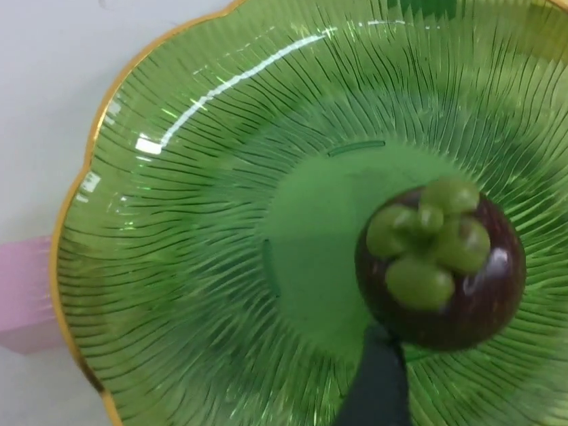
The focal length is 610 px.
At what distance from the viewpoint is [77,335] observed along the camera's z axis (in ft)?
0.741

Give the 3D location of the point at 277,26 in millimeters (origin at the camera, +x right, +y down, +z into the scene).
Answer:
(-3, -83, 274)

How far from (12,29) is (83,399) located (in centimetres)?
20.1

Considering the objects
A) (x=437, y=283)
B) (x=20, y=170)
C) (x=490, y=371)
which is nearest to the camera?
(x=437, y=283)

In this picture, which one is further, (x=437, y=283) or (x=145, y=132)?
(x=145, y=132)

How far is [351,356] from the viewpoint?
0.251 meters

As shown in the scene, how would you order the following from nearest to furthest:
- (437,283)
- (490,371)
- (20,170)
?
(437,283), (490,371), (20,170)

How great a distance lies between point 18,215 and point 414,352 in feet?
0.773

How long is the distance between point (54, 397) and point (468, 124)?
0.211 meters

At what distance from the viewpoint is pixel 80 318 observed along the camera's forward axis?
233 millimetres

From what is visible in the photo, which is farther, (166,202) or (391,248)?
(166,202)

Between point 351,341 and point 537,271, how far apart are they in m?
0.083

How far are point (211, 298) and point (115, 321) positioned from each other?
4.0cm

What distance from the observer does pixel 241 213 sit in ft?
0.921

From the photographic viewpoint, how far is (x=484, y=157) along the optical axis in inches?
10.74

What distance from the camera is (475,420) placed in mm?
232

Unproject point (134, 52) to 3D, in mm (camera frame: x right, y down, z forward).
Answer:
(-76, -82, 322)

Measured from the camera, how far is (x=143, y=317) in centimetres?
25.1

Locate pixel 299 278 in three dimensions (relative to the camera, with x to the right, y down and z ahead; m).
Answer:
(0.007, 0.029, 0.270)

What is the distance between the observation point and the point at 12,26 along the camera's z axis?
0.339m

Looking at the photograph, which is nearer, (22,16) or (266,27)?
(266,27)

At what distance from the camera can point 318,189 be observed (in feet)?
0.943

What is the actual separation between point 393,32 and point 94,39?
0.156m
